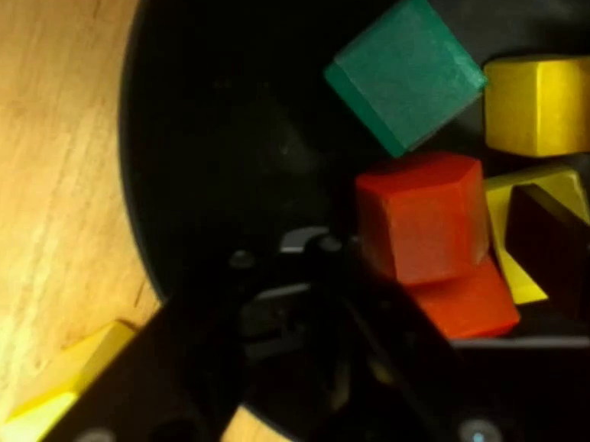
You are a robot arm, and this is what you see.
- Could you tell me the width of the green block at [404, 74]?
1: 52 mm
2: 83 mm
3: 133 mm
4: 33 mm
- 4: 33 mm
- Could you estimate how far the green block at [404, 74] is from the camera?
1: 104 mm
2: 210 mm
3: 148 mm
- 3: 148 mm
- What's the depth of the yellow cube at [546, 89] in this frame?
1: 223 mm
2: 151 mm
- 2: 151 mm
